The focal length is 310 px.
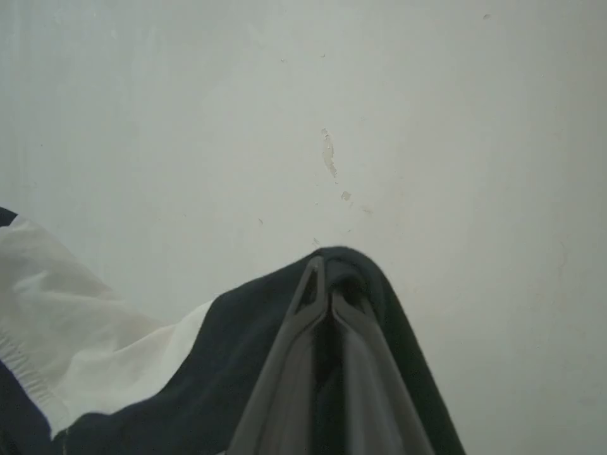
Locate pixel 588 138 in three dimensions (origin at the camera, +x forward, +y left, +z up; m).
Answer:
(0.389, -0.395, 0.124)

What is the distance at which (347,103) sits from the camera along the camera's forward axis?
560 millimetres

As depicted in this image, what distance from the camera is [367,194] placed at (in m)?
0.528

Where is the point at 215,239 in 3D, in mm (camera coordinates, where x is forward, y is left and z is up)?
(673, 185, -26)

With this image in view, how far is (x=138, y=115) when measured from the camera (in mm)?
784

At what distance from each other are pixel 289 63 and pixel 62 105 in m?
0.667

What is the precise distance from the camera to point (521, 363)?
1.448ft

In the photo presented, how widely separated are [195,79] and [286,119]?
257 millimetres

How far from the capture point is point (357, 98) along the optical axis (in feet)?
1.808

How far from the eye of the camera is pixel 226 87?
0.678 m

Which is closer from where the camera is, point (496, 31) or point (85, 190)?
point (496, 31)

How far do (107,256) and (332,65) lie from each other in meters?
0.718

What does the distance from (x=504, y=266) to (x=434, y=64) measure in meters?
0.344

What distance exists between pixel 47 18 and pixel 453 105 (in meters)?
1.096

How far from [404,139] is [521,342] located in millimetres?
366

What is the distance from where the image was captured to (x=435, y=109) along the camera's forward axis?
487mm

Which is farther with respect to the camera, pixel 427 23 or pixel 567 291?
pixel 427 23

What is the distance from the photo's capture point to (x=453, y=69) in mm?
477

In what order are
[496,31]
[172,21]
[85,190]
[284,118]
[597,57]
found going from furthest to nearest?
[85,190] > [172,21] > [284,118] > [496,31] > [597,57]

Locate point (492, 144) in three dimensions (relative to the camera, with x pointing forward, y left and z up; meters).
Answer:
(0.443, -0.283, 0.126)

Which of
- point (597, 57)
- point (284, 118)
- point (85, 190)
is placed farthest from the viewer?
point (85, 190)

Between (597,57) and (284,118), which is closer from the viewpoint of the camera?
(597,57)

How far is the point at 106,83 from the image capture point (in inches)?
32.89
